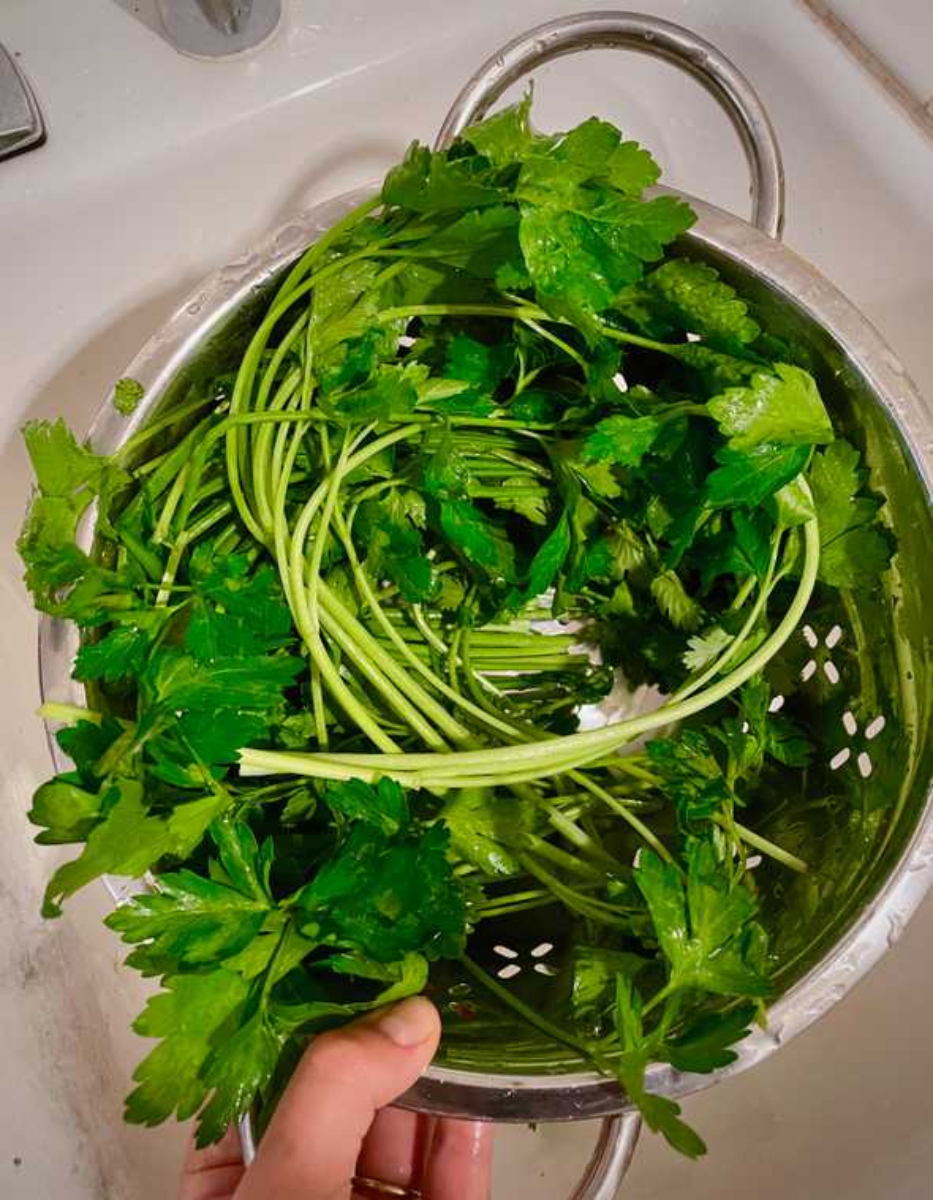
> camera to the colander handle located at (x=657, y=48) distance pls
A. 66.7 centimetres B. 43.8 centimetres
B.
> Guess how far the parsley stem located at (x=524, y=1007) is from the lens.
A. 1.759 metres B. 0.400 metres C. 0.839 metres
B.
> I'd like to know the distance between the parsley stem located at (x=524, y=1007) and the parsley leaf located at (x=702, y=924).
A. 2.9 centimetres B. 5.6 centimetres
B.
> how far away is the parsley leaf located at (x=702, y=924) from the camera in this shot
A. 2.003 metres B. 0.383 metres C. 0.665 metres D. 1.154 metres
B.
